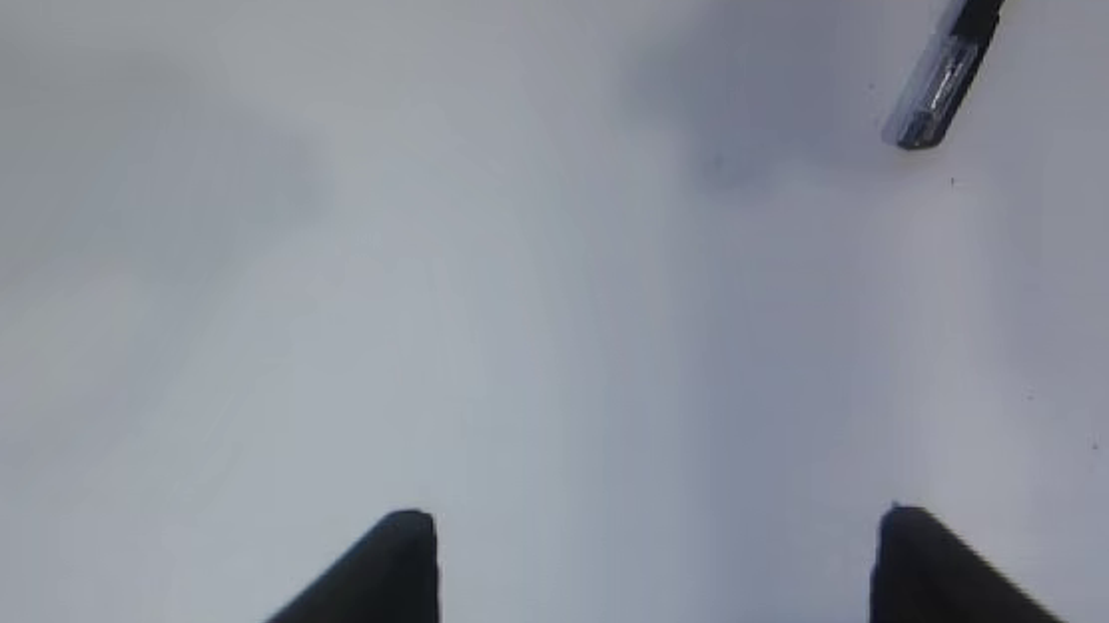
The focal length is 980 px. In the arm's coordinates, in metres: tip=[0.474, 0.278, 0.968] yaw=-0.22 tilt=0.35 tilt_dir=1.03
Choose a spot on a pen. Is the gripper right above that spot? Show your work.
Pen: at (960, 58)
Going straight down, the gripper lands at: (578, 401)
Offset right in the image ≈ 0.119 m
Offset up in the image ≈ 0.109 m
Image right, in the arm's axes = (cos(yaw), sin(yaw)) = (cos(-0.22), sin(-0.22)) = (0.976, -0.218)
Image up, in the arm's axes = (-sin(yaw), cos(yaw)) = (0.218, 0.976)
Move = offset right · image right + offset up · image up = 0.119 · (0.976, -0.218) + 0.109 · (0.218, 0.976) = (0.140, 0.080) m
New position = tip + move = (0.474, 0.278) + (0.140, 0.080) = (0.614, 0.358) m
Length of the move = √(0.140² + 0.080²) = 0.161 m
Lined up (within 0.02 m)? 0.161 ≥ 0.02, so no
